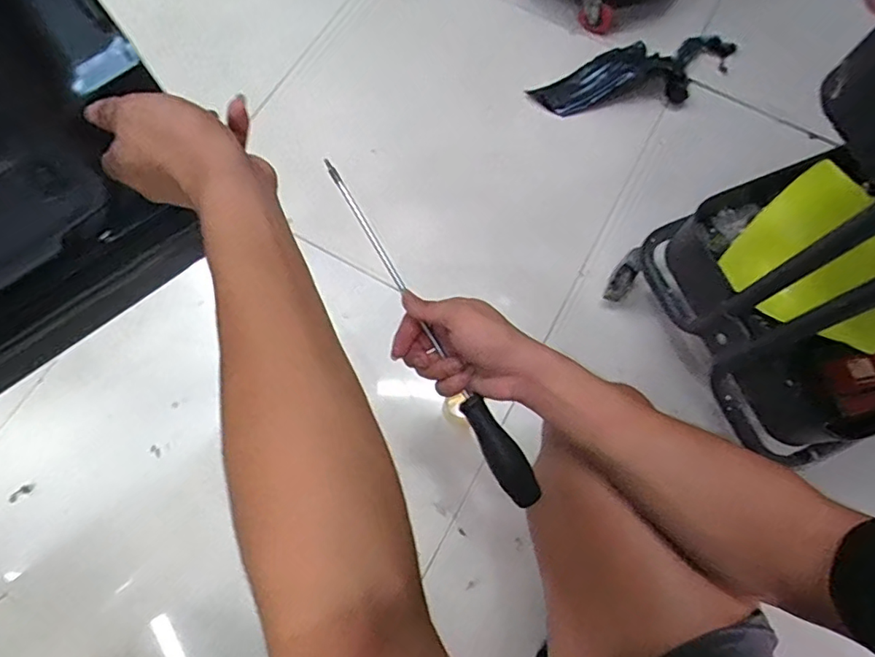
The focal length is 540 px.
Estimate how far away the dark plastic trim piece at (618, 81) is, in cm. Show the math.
Opposite edges: (527, 91), (727, 70)
Real size: about 35.6 cm
Size in pixels = sqrt((727 - 527)^2 + (91 - 70)^2) = 201 px
Distance = focal length * real size / size in pixels = 540 * 35.6 / 201 = 95.6 cm
